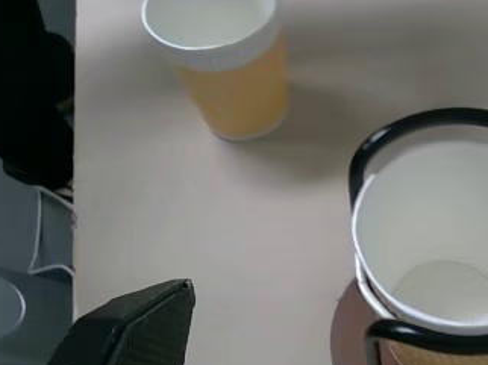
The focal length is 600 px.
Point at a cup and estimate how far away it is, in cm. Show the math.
Position in the image: (212, 12)
Endpoints: (165, 54), (283, 46)
Apparent size = √((283 − 165)² + (54 − 46)²) = 118 px
True size ≈ 6.4 cm
Depth = focal length × true size ÷ apparent size = 600 × 6.4 ÷ 118 = 32.5 cm
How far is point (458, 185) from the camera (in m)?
0.23
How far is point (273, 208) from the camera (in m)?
0.35
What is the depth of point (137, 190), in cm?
36.6
